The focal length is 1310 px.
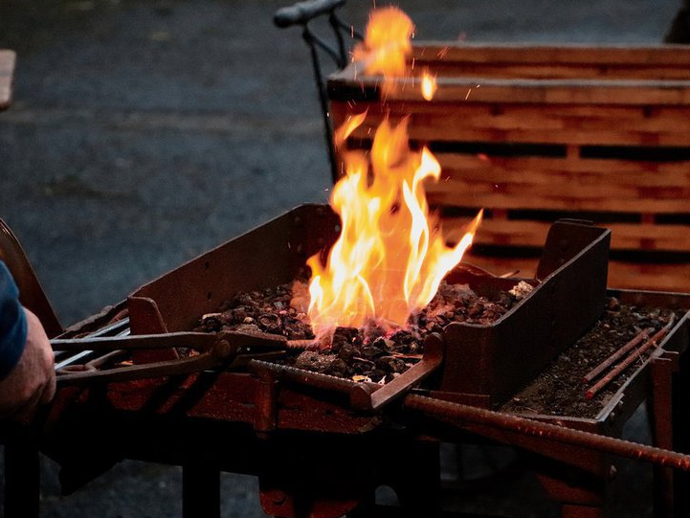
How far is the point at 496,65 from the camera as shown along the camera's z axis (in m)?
4.43

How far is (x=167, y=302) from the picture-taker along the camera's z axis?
2601mm

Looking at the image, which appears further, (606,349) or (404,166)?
(404,166)

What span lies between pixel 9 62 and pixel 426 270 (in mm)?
2135

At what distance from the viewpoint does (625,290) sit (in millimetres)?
3061

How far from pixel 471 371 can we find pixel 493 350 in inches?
2.0

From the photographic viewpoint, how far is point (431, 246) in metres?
2.96

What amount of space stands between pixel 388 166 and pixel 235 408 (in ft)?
3.33

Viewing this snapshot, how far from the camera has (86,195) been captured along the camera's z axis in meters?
6.88

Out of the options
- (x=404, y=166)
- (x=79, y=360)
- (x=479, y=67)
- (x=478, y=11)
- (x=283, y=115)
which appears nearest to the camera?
(x=79, y=360)

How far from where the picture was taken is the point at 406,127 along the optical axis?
3823 mm

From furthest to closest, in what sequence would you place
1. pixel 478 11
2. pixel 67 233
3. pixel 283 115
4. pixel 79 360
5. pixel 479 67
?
pixel 478 11, pixel 283 115, pixel 67 233, pixel 479 67, pixel 79 360

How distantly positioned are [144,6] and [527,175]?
880 cm

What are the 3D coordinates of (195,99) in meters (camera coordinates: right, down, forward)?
(-1.00, -1.07, 8.76)

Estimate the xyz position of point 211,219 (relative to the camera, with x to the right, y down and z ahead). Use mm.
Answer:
(-657, -194, 6458)

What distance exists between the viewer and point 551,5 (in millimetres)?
11785

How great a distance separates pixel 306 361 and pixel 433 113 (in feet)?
5.07

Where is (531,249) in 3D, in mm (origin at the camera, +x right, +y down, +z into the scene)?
(555, -28, 3922)

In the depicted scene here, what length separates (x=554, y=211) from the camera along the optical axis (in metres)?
3.84

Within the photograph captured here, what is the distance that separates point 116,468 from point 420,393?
2139 millimetres

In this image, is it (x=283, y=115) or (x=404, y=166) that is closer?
(x=404, y=166)

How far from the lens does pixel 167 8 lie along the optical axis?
11.9m

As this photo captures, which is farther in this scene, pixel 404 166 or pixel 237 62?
pixel 237 62
